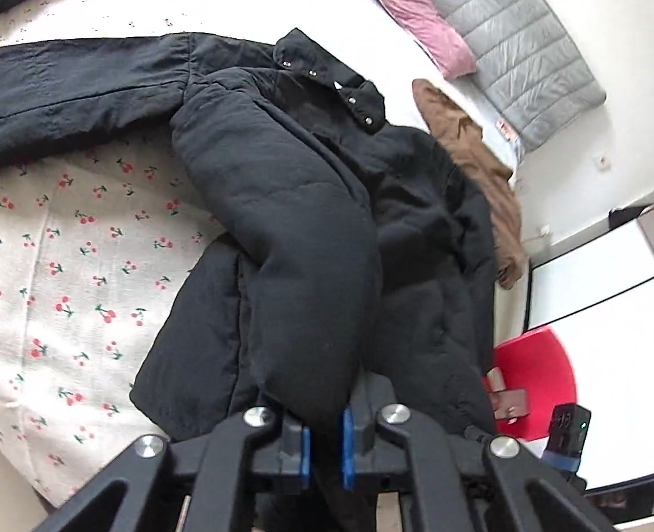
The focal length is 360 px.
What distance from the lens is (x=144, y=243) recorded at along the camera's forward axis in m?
0.282

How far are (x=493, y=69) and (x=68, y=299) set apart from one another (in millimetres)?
1919

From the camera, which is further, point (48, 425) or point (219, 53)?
point (219, 53)

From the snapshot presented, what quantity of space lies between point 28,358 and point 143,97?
25.1 centimetres

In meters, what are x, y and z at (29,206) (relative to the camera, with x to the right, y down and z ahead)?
(-0.245, -0.048, 0.215)

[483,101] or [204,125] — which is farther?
[483,101]

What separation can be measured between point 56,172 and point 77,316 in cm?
13.2

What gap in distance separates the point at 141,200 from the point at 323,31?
0.700 m

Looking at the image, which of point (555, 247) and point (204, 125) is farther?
point (555, 247)

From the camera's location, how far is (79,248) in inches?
9.39

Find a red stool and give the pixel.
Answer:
(535,374)

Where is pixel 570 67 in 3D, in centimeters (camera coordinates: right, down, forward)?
(122.7, -99.5, 127.7)

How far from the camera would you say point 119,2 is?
36.0 centimetres

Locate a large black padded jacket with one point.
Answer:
(328,217)

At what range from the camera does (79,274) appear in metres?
0.231

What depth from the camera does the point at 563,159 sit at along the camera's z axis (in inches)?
63.37

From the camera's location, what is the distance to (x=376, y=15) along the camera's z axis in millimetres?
1129

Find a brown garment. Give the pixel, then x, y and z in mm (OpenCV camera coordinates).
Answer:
(478, 166), at (379, -250, 814)

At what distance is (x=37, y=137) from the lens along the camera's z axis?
208 millimetres

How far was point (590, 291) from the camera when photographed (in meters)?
1.371

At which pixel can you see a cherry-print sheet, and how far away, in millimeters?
[25, 264], 202 millimeters
